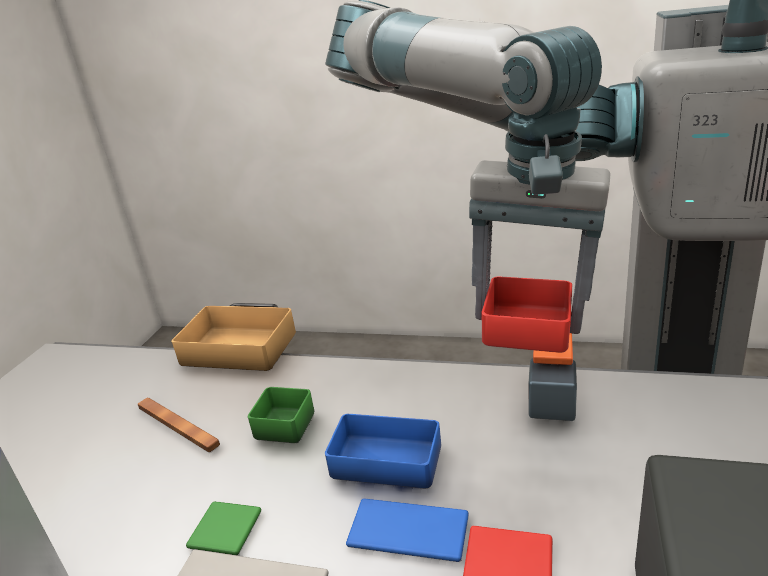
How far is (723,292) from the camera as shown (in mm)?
1256

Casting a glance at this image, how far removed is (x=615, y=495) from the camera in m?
0.684

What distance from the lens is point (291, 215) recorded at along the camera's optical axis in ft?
8.152

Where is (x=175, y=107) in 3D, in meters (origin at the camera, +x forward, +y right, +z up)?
(2.382, -0.811, 0.702)

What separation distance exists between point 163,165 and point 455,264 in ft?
4.147

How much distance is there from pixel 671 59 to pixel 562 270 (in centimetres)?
140.7

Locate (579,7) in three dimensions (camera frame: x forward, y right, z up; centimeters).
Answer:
(188.4, 60.2, 86.3)

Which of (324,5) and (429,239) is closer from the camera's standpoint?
(324,5)

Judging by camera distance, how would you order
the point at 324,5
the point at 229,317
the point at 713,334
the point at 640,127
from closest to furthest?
1. the point at 640,127
2. the point at 229,317
3. the point at 713,334
4. the point at 324,5

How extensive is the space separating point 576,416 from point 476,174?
0.385 meters

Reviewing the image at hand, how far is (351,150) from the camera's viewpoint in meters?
2.288

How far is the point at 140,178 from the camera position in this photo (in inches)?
101.52

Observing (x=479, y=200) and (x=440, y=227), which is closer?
(x=479, y=200)

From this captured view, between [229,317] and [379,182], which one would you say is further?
[379,182]

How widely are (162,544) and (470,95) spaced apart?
59.5 centimetres

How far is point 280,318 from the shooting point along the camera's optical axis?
1.071 meters

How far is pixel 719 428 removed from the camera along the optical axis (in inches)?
29.79

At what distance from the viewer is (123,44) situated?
2.310 meters

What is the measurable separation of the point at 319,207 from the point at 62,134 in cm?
101.2

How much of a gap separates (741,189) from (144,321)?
98.94 inches

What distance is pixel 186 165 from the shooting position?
2494 mm

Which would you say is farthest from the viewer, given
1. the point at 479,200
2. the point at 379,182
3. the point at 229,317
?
the point at 379,182

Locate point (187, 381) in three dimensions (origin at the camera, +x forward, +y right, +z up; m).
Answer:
(0.983, -0.316, -0.150)
